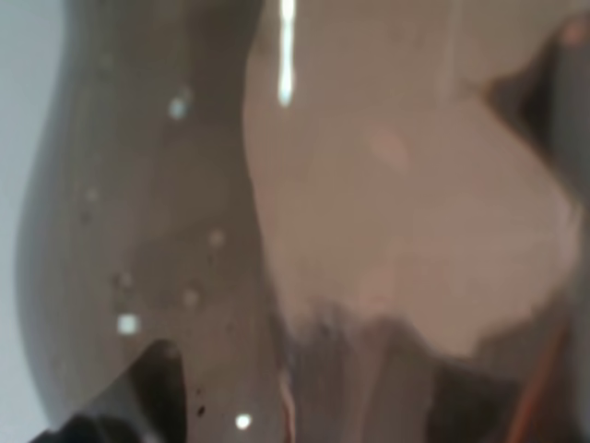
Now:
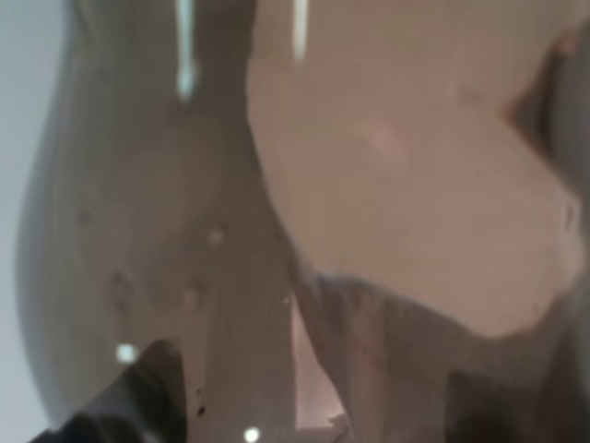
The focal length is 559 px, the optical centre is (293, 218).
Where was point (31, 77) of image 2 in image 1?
[34, 53]
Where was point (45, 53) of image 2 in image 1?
[50, 31]
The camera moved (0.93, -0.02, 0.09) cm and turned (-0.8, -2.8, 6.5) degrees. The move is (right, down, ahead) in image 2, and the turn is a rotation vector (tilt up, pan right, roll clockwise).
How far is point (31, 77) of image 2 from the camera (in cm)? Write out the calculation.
Same point in image 1: (34, 53)
Lens distortion: small
Without the rotation = (34, 53) rotated by (0.8, 2.8, -6.5) degrees = (49, 77)
Parallax in x = 49 − 31 = 18 px
Pixels from centre = 49 − 293 = -244 px
Depth = (focal length × move right − pixels from centre × move ahead) / parallax = (559 × 0.93 − (-244) × 0.09) / 18 = (519.87 − (-21.96)) / 18 = 541.83 / 18 = 30.1 cm
